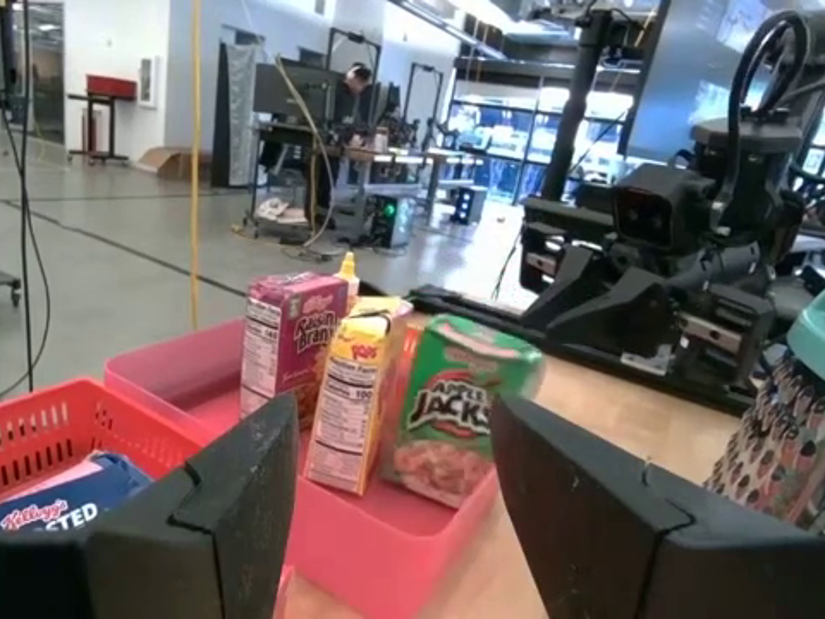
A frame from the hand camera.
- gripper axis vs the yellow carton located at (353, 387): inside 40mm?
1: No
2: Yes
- 1
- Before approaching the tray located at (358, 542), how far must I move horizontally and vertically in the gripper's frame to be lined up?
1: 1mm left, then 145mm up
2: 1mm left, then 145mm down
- 2
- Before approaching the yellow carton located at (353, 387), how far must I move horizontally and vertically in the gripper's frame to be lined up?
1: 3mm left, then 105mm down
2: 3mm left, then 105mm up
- 1
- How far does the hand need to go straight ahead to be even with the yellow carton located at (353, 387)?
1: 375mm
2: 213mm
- 2
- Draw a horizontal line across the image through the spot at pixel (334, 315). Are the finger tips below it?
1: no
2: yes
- 2
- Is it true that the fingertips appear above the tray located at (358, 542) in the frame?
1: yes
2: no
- 1
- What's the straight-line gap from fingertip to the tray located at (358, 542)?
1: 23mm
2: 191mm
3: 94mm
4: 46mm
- 2
